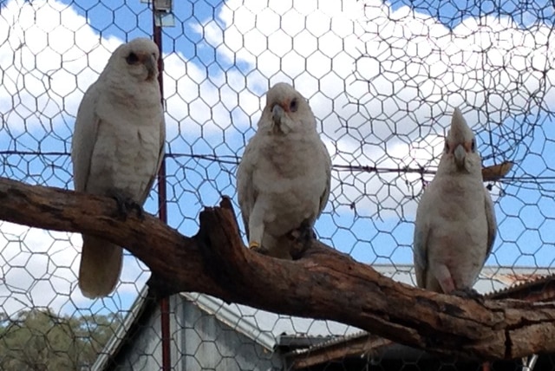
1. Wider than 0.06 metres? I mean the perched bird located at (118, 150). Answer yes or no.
Yes.
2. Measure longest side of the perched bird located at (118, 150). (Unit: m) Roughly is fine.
0.4 metres.
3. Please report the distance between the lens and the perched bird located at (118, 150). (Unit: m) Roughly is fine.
1.8 metres.
